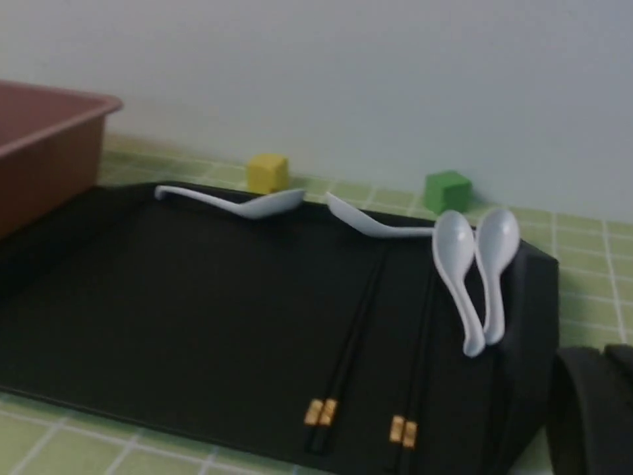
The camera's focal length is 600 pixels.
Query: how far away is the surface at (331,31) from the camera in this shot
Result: The camera is 61 cm from the surface at (331,31).
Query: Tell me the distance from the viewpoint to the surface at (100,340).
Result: 43 cm.
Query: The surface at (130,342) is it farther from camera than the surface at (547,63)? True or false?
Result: False.
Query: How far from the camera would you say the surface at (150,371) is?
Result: Roughly 41 cm from the viewpoint.
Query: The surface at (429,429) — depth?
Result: It's about 36 cm away.
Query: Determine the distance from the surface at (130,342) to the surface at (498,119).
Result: Somewhere around 40 cm.
